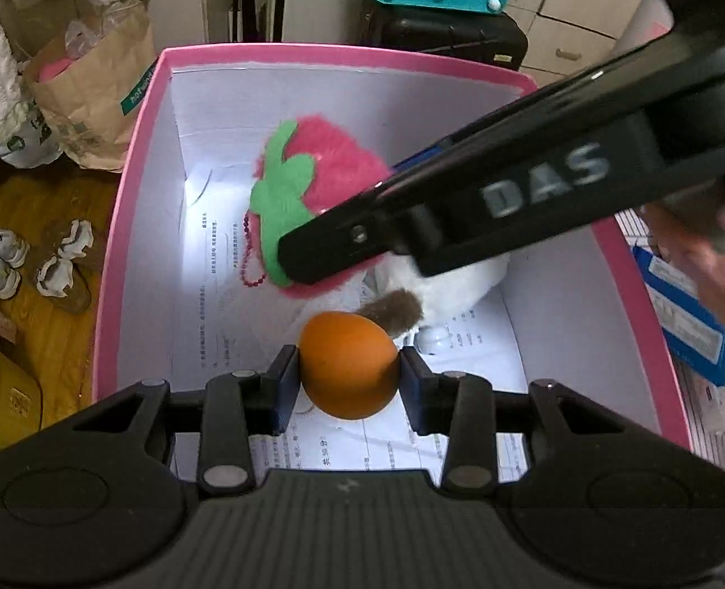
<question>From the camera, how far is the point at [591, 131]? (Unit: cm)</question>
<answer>5.0</answer>
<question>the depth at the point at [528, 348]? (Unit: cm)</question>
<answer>23.2</answer>
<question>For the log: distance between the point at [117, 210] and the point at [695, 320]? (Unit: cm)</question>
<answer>37.6</answer>
